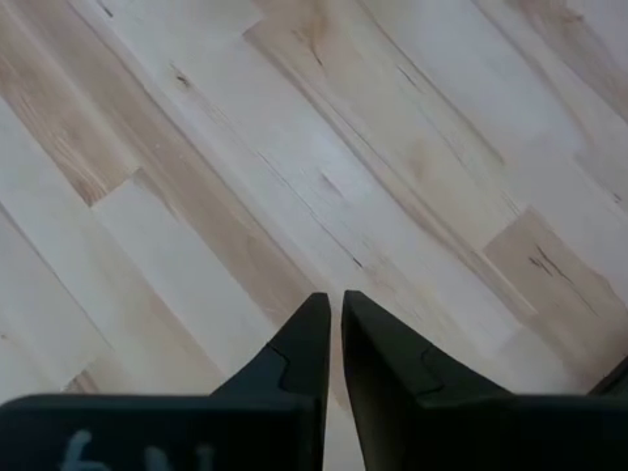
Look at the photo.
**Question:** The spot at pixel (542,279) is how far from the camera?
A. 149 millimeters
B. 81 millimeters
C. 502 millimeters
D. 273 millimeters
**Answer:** D

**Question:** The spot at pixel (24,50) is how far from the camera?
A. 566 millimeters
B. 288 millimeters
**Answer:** B

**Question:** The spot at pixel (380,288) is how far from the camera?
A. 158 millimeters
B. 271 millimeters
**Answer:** B

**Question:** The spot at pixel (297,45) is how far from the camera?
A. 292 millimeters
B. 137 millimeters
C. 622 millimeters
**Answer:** A

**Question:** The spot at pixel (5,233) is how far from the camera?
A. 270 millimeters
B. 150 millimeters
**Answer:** A

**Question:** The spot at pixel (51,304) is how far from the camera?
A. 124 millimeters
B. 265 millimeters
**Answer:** B

